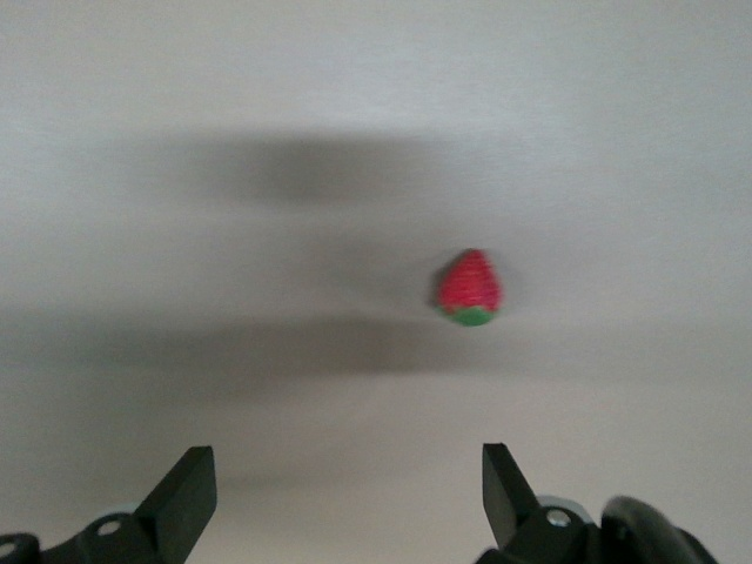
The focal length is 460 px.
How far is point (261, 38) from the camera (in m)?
0.211
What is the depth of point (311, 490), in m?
0.278
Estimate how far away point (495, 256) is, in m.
0.237
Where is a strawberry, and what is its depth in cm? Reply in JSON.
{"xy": [470, 286], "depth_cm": 22.1}
